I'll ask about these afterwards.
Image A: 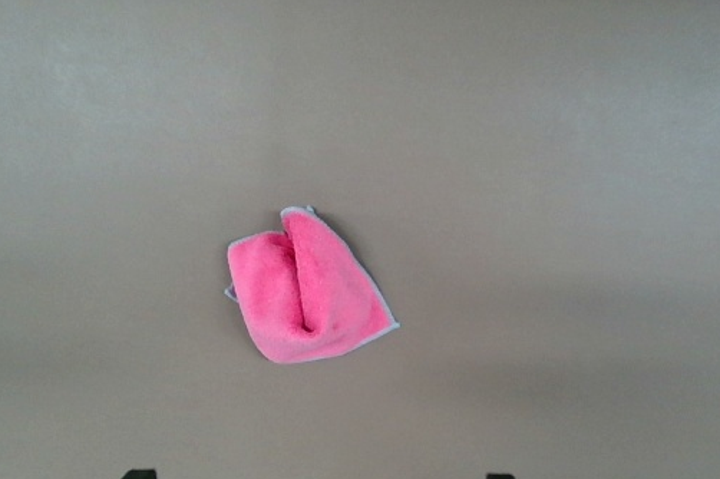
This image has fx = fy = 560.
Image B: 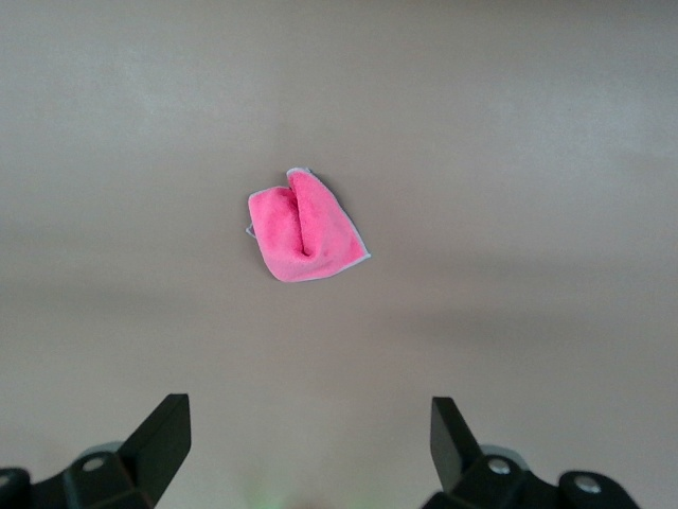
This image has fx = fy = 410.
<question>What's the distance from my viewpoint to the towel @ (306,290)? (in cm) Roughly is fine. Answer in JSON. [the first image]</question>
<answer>{"answer_cm": 49}</answer>
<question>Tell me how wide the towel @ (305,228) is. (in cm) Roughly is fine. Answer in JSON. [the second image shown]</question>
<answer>{"answer_cm": 12}</answer>
